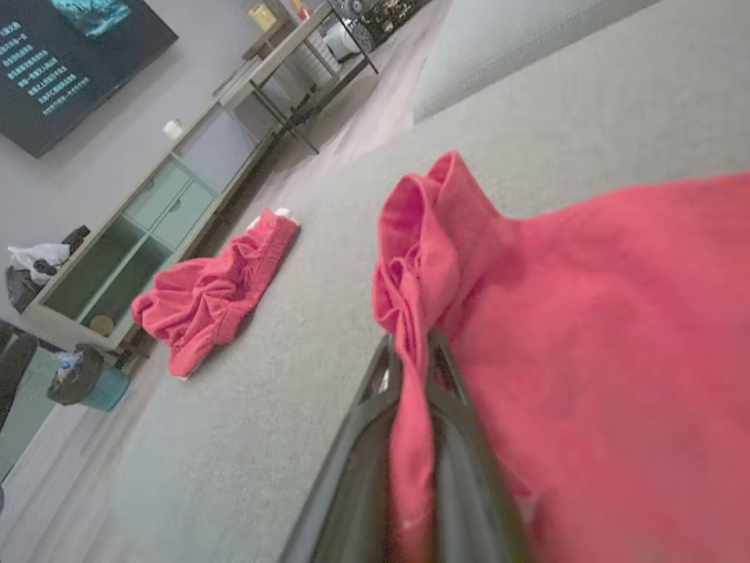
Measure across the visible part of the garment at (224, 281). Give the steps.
Real size ≈ 18.3 cm
Edge pixels: (158, 338), (294, 222)
Size in pixels = √((294 - 158)² + (338 - 222)²) = 179 px
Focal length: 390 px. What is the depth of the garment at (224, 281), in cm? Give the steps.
Distance = focal length × real size / size in pixels = 390 × 18.3 / 179 = 39.9 cm
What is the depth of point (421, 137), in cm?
37.5
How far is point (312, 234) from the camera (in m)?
0.396
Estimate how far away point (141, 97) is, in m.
2.258
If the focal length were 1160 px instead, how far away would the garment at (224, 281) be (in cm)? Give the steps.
Distance = focal length × real size / size in pixels = 1160 × 18.3 / 179 = 118.6 cm
